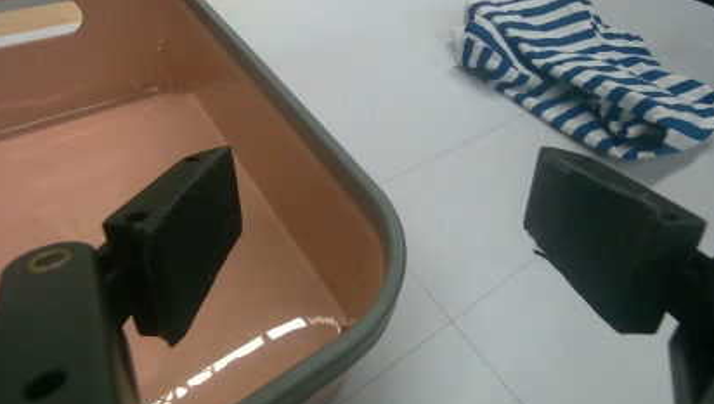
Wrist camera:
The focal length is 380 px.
What's the distance to pixel (141,45) from the camera position?
A. 256 millimeters B. 397 millimeters
Answer:
A
Compute the depth of pixel (227,304) in camera coordinates.
A. 69 millimeters B. 312 millimeters C. 188 millimeters D. 114 millimeters
Answer:
C
Pick the farther one: pixel (543,47) or pixel (168,163).
A. pixel (543,47) B. pixel (168,163)
Answer:
A
Estimate the camera's range to pixel (52,387).
A. 46 millimeters B. 94 millimeters
Answer:
A
